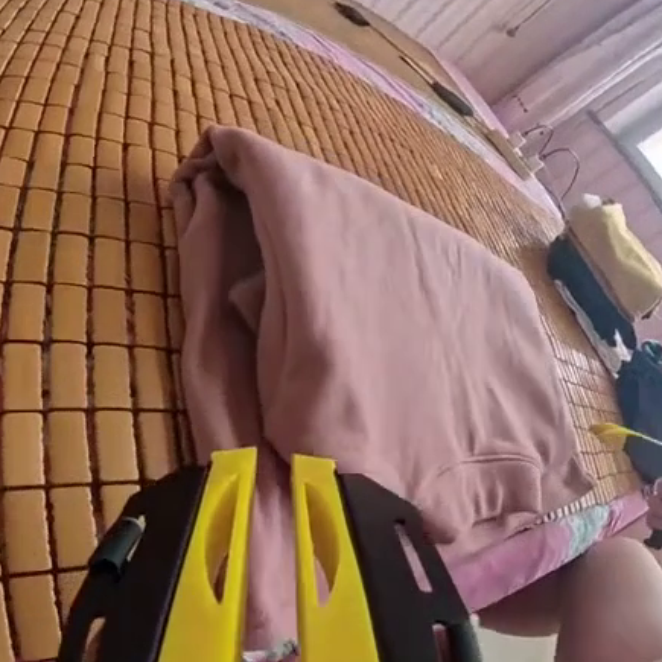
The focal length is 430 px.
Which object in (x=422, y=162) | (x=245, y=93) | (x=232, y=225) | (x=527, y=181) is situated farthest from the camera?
(x=527, y=181)

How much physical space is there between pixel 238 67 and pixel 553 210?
42.79 inches

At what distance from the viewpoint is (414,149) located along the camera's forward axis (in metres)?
0.674

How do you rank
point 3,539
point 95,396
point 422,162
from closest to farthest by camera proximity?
point 3,539 → point 95,396 → point 422,162

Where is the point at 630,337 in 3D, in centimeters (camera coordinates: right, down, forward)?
(62.1, -2.5, 78.5)

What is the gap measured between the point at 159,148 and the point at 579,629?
651mm

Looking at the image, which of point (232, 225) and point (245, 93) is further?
point (245, 93)

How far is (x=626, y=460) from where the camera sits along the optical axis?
66.4 centimetres

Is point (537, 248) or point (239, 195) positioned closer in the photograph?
point (239, 195)

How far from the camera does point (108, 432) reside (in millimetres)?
180

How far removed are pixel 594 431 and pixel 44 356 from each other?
709mm

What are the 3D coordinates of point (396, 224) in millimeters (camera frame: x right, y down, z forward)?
(47, -78, 312)

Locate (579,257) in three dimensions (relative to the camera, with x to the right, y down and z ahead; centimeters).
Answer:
(48.3, -16.6, 78.2)

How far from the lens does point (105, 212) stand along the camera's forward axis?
0.814ft

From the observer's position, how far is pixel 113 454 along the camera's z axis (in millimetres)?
176

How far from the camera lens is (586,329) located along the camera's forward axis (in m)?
0.798

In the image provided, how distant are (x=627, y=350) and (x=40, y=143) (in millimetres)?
1033

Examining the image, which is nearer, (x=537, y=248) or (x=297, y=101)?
(x=297, y=101)

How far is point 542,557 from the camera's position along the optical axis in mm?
377

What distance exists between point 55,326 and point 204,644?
18.9cm

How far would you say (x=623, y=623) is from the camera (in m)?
0.334

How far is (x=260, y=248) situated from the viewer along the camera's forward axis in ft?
0.875

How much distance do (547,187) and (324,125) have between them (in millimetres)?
1105
